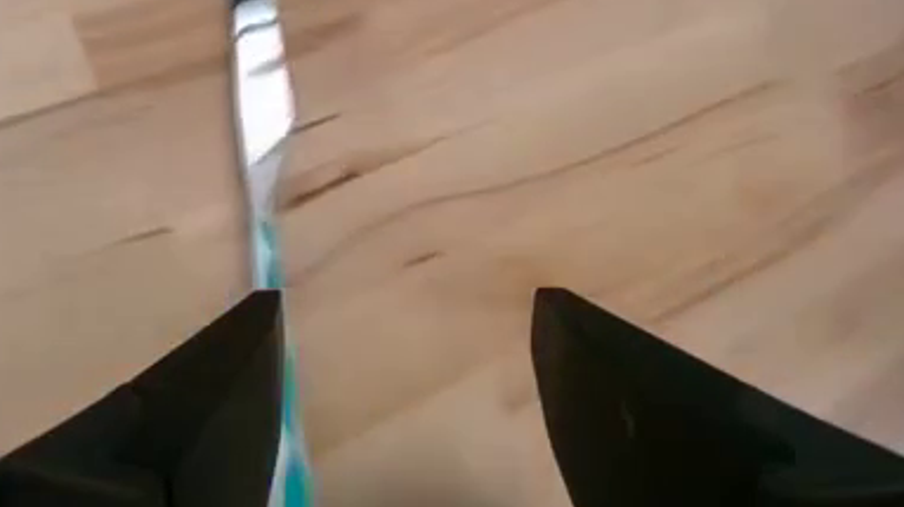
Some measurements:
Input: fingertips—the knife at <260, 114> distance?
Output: 5.6 inches.
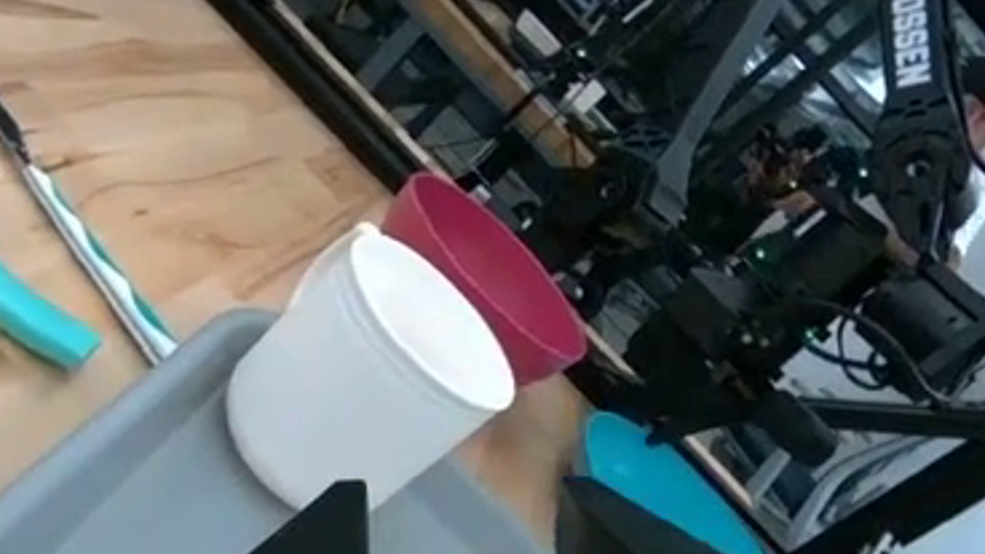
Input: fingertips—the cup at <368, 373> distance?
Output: 7.6 inches.
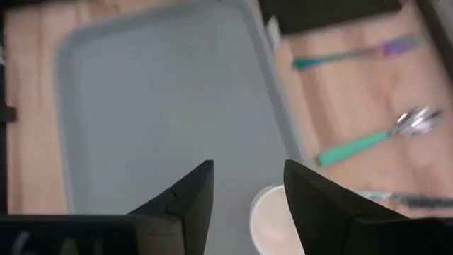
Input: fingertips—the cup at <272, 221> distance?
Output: 10.3 inches.
